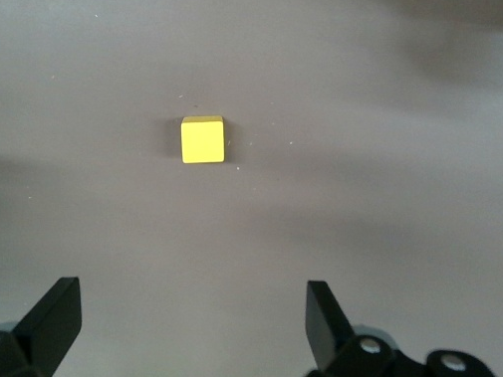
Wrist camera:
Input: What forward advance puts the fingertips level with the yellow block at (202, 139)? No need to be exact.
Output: 0.30 m
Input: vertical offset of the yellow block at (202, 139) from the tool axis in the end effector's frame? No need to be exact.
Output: 0.04 m up
